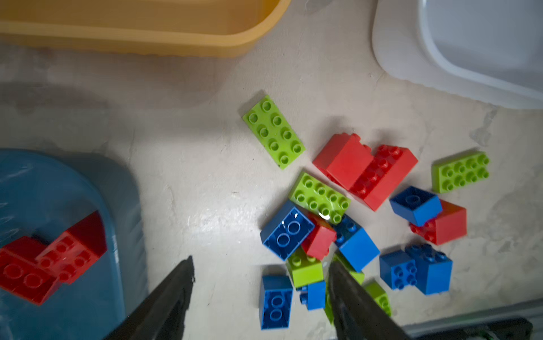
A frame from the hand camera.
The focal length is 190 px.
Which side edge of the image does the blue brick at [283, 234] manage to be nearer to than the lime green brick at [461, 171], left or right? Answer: left
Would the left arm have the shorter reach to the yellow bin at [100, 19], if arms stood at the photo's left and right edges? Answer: yes
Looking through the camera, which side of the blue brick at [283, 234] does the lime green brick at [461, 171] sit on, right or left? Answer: right
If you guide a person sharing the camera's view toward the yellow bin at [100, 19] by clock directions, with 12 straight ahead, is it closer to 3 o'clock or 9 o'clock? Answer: 9 o'clock
